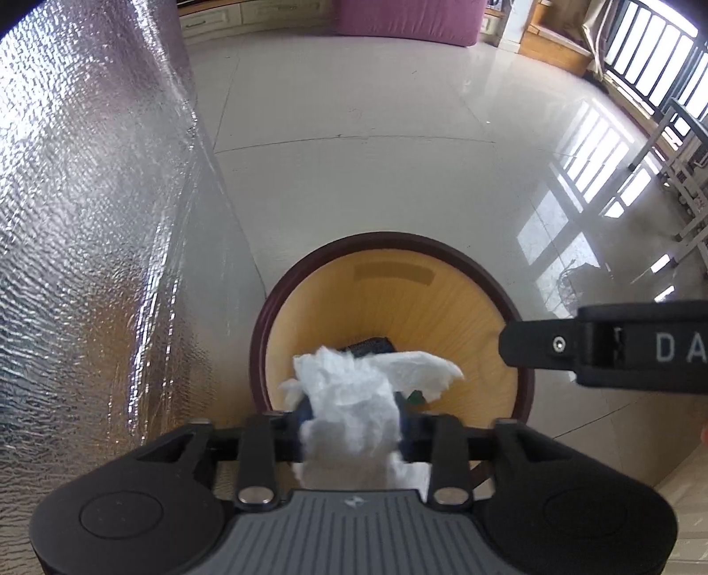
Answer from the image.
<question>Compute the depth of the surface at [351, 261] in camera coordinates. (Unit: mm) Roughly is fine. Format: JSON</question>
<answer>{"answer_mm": 309}</answer>
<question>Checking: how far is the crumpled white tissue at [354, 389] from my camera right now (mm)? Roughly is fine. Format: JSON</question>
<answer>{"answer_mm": 114}</answer>
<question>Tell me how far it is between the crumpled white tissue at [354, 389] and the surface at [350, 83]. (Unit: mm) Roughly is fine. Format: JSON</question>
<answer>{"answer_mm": 1133}</answer>
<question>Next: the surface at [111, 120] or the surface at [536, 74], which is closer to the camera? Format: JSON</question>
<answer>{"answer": "surface at [111, 120]"}</answer>
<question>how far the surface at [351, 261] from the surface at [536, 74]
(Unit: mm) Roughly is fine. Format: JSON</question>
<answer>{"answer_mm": 1857}</answer>
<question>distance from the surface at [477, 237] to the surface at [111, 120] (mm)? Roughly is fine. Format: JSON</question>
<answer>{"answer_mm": 665}</answer>
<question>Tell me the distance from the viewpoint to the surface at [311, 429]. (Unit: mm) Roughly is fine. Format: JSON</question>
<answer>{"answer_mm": 105}</answer>
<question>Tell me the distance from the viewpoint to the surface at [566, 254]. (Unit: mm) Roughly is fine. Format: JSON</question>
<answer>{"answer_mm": 657}</answer>
